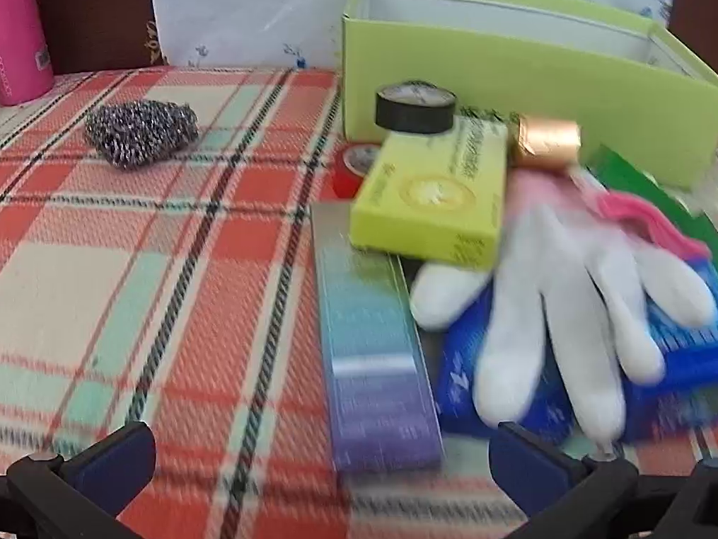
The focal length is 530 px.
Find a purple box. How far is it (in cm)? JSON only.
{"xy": [375, 358], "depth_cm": 20.0}
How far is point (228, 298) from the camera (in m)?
0.25
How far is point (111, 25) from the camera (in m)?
0.44
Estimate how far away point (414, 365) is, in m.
0.20
